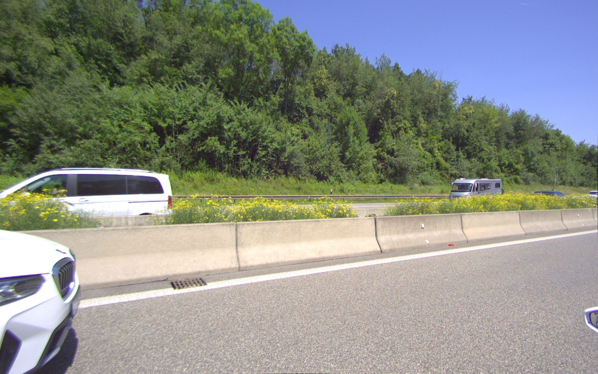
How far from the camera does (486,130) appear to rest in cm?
7182

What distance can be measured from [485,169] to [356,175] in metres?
36.7

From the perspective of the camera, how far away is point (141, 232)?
192 inches

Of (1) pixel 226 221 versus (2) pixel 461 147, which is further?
(2) pixel 461 147

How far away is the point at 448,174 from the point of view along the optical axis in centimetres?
5536

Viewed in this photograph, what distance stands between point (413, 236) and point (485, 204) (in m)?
4.67

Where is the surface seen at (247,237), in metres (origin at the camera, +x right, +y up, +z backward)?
(-1.01, -0.87, -5.76)

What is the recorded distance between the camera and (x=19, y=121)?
78.3ft

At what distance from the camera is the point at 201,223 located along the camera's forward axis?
17.7ft

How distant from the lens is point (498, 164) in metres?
68.5

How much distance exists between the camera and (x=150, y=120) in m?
30.8

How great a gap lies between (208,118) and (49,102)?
1251 centimetres

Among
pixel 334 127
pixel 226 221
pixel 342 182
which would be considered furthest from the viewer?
pixel 334 127

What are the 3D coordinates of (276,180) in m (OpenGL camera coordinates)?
(-2.66, 0.92, -33.41)

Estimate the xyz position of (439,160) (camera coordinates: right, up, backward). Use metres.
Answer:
(24.31, 4.77, -53.88)

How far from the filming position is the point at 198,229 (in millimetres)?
5343

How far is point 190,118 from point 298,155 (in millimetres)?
12822

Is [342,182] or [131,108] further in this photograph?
[342,182]

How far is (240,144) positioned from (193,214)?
2893cm

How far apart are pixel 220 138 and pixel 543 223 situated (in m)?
28.5

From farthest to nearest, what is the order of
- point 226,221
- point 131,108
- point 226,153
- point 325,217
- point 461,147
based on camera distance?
point 461,147 > point 226,153 > point 131,108 > point 325,217 > point 226,221

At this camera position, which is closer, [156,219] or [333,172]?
[156,219]

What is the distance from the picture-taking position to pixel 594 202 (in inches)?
669
